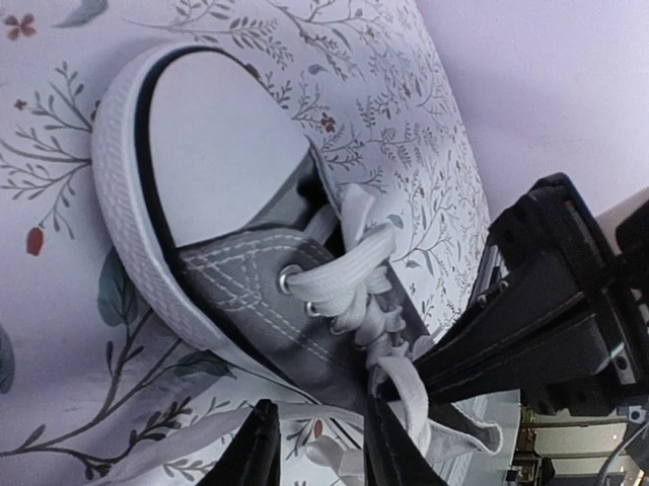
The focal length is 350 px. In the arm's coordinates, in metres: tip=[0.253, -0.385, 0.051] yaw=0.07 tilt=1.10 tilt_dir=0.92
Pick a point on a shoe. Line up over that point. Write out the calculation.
Shoe: pixel (254, 255)
Spot straight below the gripper: (227, 393)
Gap right in the image ≈ -0.026 m, ignoring height (the point only appears right of the landing spot because of the viewpoint)
Gap up in the image ≈ 0.044 m
Image right, in the arm's axes = (cos(yaw), sin(yaw)) = (cos(0.07), sin(0.07)) = (0.998, 0.070)
Image up, in the arm's axes = (-sin(yaw), cos(yaw)) = (-0.070, 0.998)
Move = gap right × image right + gap up × image up = -0.026 × (0.998, 0.070) + 0.044 × (-0.070, 0.998) = (-0.029, 0.042) m
New position = tip + move = (0.253, -0.385) + (-0.029, 0.042) = (0.224, -0.343) m
Distance to move = √((-0.029)² + 0.042²) = 0.051 m
Already lined up (within 0.02 m)? 0.051 ≥ 0.02, so no
